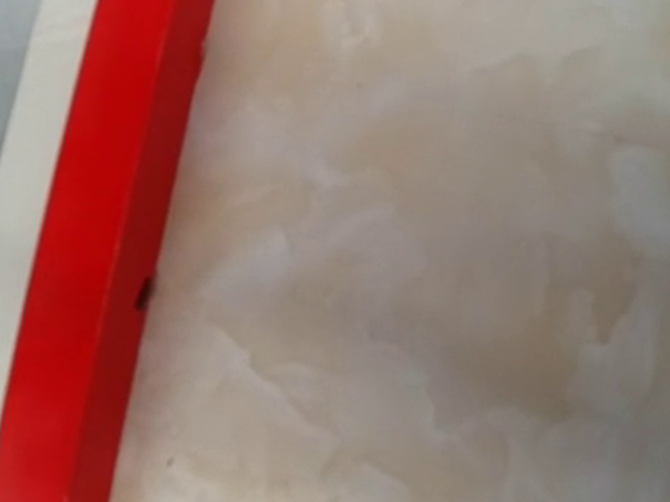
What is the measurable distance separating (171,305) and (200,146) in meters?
0.038

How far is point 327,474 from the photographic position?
0.179 m

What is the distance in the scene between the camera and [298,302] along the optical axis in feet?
0.613

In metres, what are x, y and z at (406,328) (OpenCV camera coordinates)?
(0.015, 0.016, 0.181)

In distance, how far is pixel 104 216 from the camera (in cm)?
17.8

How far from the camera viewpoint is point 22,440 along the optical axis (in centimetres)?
17.4

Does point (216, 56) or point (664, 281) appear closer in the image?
point (664, 281)

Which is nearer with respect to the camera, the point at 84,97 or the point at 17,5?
the point at 84,97

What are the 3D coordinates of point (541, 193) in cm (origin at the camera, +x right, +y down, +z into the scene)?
(4.4, -1.2, 17.9)

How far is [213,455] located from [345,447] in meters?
0.030

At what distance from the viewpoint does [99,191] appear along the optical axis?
17.9 cm

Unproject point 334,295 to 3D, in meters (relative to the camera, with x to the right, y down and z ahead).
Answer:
(0.000, 0.010, 0.185)

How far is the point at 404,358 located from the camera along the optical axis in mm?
180

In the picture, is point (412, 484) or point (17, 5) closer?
point (412, 484)

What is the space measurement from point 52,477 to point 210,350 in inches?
1.74

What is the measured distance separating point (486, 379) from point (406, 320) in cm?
2.1

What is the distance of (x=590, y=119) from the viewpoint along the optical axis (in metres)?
0.179

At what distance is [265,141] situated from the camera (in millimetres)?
195

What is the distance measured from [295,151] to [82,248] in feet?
0.171

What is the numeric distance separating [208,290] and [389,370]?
0.147ft

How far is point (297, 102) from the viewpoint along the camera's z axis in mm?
194
